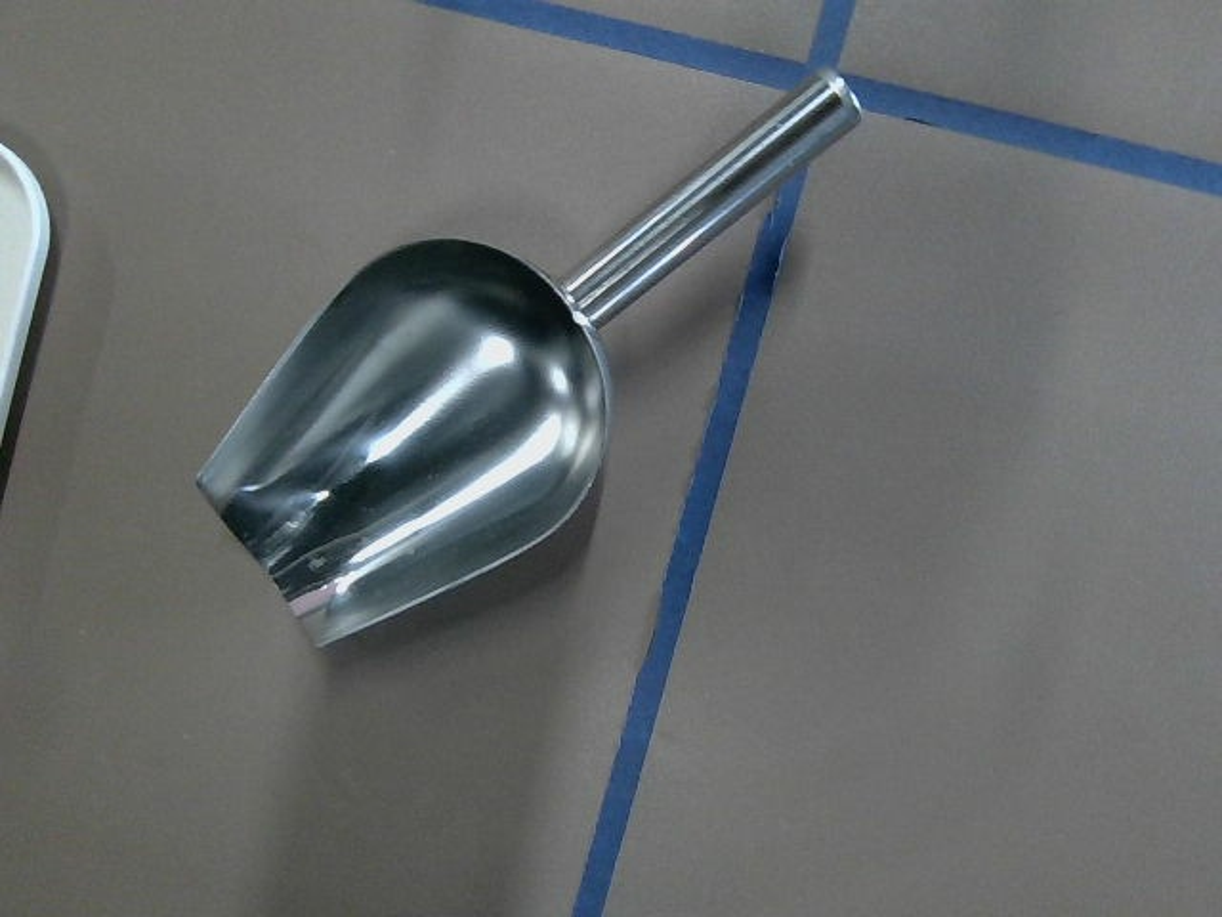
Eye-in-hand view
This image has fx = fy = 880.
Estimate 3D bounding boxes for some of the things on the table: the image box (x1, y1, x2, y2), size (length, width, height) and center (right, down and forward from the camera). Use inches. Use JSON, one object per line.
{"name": "metal scoop", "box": [197, 71, 859, 646], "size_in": [8.8, 3.7, 2.2], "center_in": [-1.0, -1.2, 10.8]}

